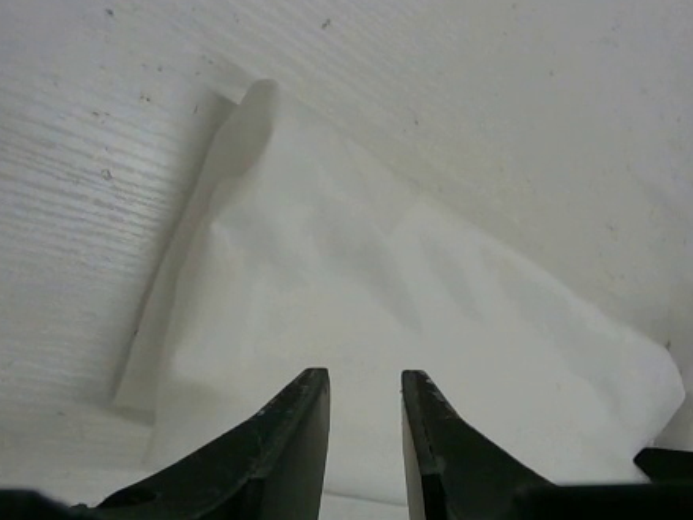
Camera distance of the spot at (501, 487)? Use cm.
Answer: 7.4
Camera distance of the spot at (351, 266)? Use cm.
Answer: 23.7
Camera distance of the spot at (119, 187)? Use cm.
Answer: 18.4
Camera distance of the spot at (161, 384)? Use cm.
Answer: 19.0
